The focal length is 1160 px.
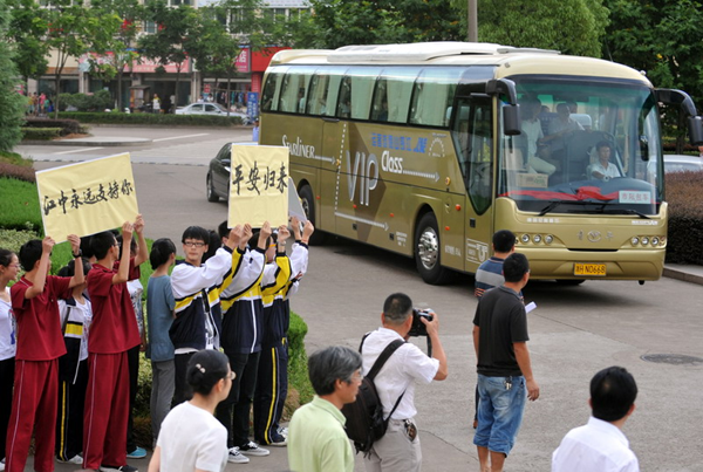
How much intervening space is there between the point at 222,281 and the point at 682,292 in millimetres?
10597

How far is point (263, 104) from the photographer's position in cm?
2339

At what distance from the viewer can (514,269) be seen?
7.92 m

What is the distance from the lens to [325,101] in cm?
2052

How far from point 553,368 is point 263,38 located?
6176 centimetres

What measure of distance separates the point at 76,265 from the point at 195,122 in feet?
187

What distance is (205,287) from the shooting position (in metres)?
7.99

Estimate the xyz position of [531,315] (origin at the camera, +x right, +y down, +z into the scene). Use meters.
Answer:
(2.32, 1.03, 14.93)

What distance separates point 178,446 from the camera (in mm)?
4953

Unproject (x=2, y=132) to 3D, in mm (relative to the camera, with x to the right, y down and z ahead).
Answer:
(-8222, -2432, 27344)

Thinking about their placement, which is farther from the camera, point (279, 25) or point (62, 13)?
point (279, 25)

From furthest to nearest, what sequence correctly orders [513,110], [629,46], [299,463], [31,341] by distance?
[629,46] > [513,110] > [31,341] > [299,463]

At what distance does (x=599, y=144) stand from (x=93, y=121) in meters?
52.7

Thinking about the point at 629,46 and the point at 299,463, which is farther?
the point at 629,46

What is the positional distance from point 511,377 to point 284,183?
2277 millimetres

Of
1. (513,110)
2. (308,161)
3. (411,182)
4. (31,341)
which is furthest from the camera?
(308,161)

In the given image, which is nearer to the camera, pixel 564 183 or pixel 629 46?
pixel 564 183

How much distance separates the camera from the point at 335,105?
790 inches

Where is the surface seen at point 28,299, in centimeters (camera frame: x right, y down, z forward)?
(-209, 41, 752)

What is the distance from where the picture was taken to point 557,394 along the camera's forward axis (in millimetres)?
10820

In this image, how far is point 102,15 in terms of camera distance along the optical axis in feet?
169

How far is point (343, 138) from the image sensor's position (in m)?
19.6

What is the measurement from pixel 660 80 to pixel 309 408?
88.5 feet
